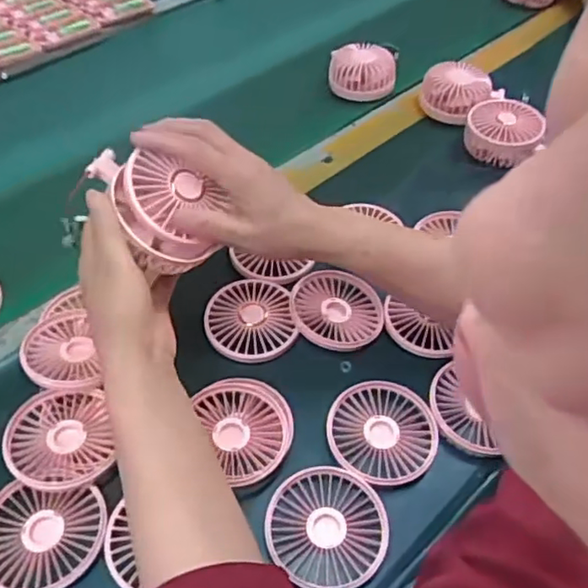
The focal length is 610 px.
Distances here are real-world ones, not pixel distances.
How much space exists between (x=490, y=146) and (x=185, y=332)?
408 millimetres

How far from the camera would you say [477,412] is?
514mm

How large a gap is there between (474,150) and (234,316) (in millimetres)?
368

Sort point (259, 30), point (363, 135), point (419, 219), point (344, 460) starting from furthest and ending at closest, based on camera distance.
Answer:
point (259, 30)
point (363, 135)
point (419, 219)
point (344, 460)

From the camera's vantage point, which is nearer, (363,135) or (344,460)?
(344,460)

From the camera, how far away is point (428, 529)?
469mm

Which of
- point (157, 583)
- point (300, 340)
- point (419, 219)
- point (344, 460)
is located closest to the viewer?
point (157, 583)

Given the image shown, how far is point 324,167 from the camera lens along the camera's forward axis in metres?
0.699

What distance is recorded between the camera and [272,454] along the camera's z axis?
0.473m

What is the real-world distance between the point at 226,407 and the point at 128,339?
0.141 m

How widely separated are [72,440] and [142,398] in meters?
0.109

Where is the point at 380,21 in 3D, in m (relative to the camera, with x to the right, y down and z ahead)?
(0.136, -0.431, 0.957)

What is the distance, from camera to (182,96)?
82.1 cm

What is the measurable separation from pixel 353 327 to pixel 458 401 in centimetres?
11.2

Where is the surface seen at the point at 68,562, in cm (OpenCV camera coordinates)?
(-15.7, 18.6, 42.3)

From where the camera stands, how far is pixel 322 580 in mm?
426

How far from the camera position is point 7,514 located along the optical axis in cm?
44.8

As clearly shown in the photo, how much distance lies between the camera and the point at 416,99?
77.1cm

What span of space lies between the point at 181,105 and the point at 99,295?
18.18 inches

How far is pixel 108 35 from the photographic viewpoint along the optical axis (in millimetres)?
876

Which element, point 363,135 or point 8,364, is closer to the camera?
point 8,364

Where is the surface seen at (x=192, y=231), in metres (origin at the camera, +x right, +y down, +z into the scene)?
(-0.073, -0.045, 0.436)

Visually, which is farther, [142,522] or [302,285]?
[302,285]
